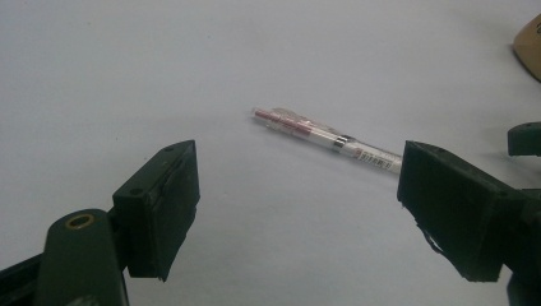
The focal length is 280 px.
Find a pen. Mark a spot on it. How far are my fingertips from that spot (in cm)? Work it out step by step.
Where the fingertips would meet: pixel (295, 158), depth: about 11.2 cm
Pen: pixel (326, 135), depth: about 17.4 cm
Forward = object depth - fingertip depth = 17.4 - 11.2 = 6.2 cm
Right of the fingertips: about 2.5 cm
Down from the fingertips: about -1.3 cm
Distance = sqrt(forward^2 + right^2 + down^2) = sqrt(6.2^2 + 2.5^2 + (-1.3)^2) = 6.8 cm
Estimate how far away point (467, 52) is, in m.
0.289
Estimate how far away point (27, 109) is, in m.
0.153
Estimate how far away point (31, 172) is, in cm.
13.4
